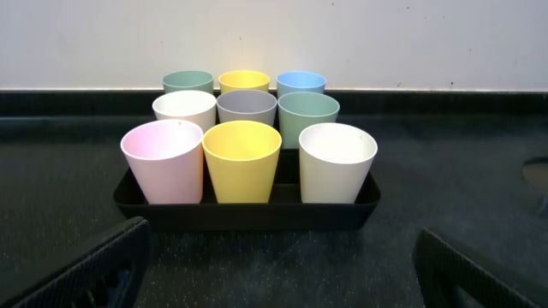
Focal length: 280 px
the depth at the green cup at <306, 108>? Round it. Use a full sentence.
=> The camera is separated from the green cup at <306, 108> by 37 cm.
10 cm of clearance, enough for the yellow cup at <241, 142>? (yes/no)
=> yes
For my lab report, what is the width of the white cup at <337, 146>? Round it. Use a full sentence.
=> The width across the white cup at <337, 146> works out to 7 cm.
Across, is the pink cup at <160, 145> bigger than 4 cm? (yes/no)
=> yes
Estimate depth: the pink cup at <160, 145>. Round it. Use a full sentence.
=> The pink cup at <160, 145> has a depth from the camera of 29 cm.
